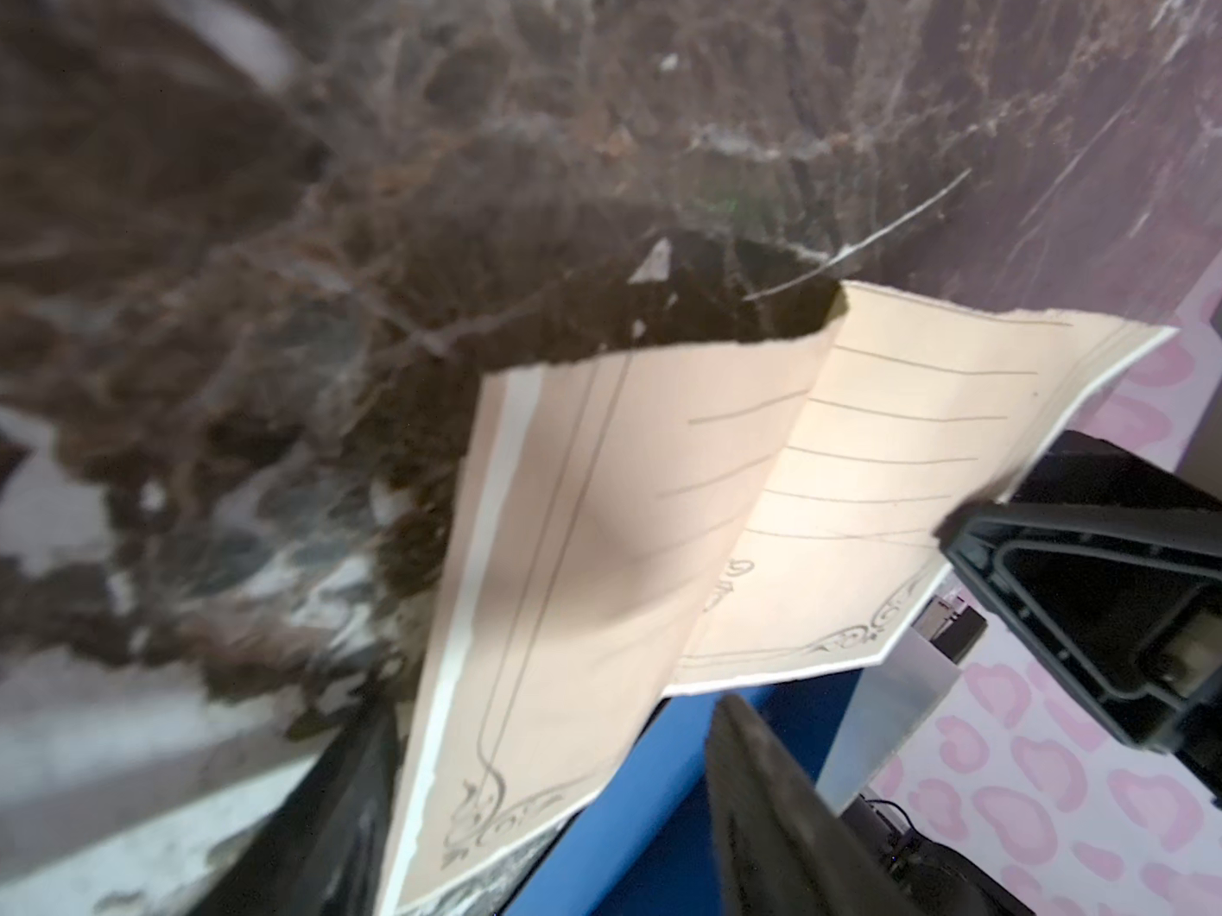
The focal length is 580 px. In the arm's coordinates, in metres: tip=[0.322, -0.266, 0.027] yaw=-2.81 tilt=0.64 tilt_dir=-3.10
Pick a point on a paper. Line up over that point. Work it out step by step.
Paper: pixel (818, 435)
Spot straight below the gripper: (517, 676)
Error right in the image ≈ 0.077 m
Error up in the image ≈ 0.016 m
Image right, in the arm's axes = (cos(yaw), sin(yaw)) = (cos(-2.81), sin(-2.81)) = (-0.946, -0.326)
Image up, in the arm's axes = (-sin(yaw), cos(yaw)) = (0.326, -0.946)
Move = error right × image right + error up × image up = 0.077 × (-0.946, -0.326) + 0.016 × (0.326, -0.946) = (-0.068, -0.040) m
Goal = tip + move = (0.322, -0.266) + (-0.068, -0.040) = (0.254, -0.306) m
Distance to move = √((-0.068)² + (-0.040)²) = 0.079 m
Lined up before the move (within 0.02 m)? 0.079 ≥ 0.02, so no
